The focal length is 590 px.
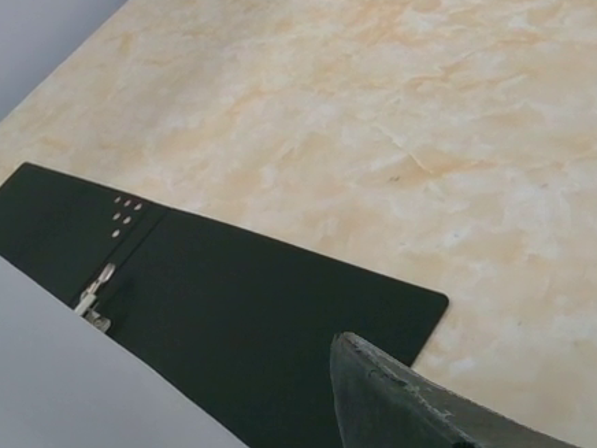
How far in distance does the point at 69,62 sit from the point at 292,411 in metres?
0.618

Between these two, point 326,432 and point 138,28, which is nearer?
point 326,432

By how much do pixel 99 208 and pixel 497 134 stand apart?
316 mm

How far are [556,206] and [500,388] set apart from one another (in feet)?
0.369

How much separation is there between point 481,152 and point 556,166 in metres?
0.045

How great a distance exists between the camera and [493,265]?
0.335 meters

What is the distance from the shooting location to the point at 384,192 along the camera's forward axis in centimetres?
39.8

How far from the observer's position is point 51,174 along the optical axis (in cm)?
57.6

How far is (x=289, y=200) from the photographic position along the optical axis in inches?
16.68

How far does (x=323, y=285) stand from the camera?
36.2 cm

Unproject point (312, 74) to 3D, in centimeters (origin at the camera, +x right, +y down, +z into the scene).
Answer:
(0.9, -12.5, 52.0)

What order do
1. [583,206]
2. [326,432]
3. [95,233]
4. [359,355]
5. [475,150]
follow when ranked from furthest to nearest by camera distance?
[95,233]
[475,150]
[583,206]
[326,432]
[359,355]

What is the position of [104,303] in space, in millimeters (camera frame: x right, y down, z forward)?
(-143, 59, 419)

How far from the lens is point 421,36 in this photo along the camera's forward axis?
49.9 cm

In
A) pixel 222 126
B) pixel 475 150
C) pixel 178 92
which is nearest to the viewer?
pixel 475 150

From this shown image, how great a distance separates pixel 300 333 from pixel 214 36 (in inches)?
15.94

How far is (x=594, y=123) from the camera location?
37.7cm

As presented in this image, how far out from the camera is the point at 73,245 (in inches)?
18.91

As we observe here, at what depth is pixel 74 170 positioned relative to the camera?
1.855 feet

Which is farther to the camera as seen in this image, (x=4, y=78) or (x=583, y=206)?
(x=4, y=78)

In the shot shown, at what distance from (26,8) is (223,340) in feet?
2.020

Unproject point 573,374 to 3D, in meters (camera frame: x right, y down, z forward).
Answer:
(0.120, 0.068, 0.282)

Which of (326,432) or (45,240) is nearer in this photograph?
(326,432)
